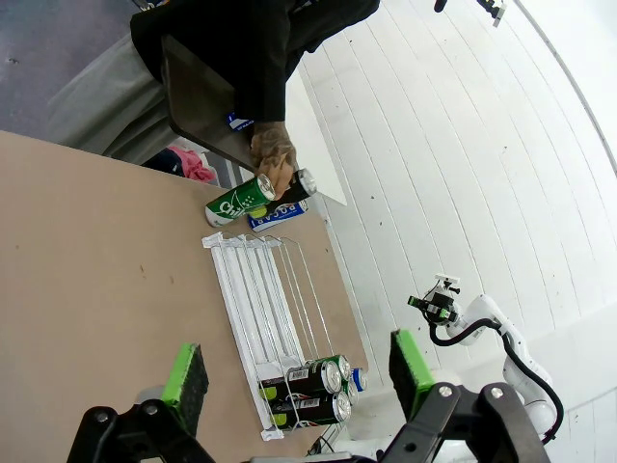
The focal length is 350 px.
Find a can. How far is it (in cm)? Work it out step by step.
Location: (255, 192)
Edges: (232, 189), (245, 213)
Apparent span = sqrt((245 - 232)**2 + (213 - 189)**2) = 27 px
Actual span ~ 4.9 cm
Distance = focal length * actual span / apparent span = 350 * 4.9 / 27 = 63.5 cm
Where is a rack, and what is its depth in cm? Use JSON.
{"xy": [262, 272], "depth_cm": 73.1}
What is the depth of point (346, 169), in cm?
222.9
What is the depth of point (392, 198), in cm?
211.1
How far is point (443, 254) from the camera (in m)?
1.975
